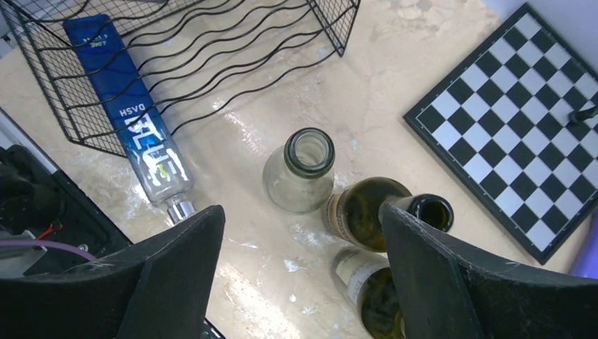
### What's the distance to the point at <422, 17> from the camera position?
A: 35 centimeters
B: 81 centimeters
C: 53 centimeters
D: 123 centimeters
C

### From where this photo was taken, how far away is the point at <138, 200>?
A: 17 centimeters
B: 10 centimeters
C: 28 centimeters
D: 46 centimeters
D

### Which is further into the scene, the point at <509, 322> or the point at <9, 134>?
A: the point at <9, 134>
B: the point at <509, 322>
A

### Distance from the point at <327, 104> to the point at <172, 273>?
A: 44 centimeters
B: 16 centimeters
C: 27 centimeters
A

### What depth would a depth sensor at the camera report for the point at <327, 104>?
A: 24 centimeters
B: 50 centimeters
B

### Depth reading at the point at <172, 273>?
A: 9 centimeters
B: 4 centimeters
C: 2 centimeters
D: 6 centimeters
A

